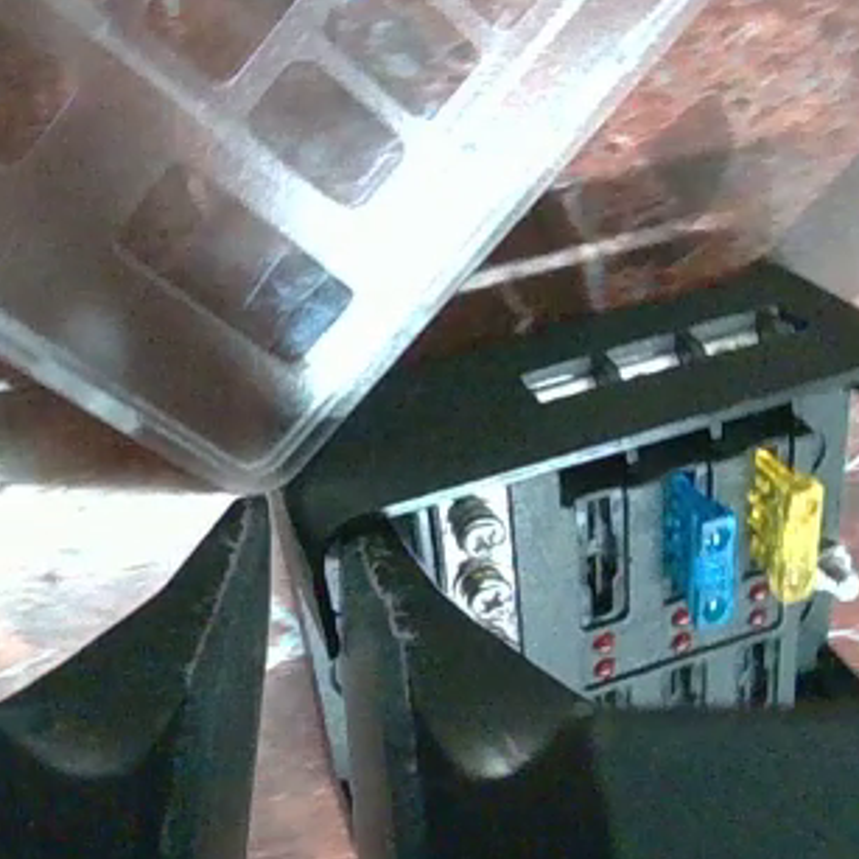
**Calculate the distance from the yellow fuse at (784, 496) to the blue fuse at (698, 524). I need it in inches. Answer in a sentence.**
Going straight from the yellow fuse at (784, 496) to the blue fuse at (698, 524) covers 0.5 inches.

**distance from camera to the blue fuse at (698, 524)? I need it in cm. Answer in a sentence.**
The z-distance from the camera to the blue fuse at (698, 524) is 14.1 centimetres.

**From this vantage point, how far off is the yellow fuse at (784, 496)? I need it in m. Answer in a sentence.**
In camera coordinates, the yellow fuse at (784, 496) has a depth of 0.143 metres.

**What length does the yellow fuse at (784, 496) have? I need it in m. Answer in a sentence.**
A ruler laid along the yellow fuse at (784, 496) would read about 0.018 metres.

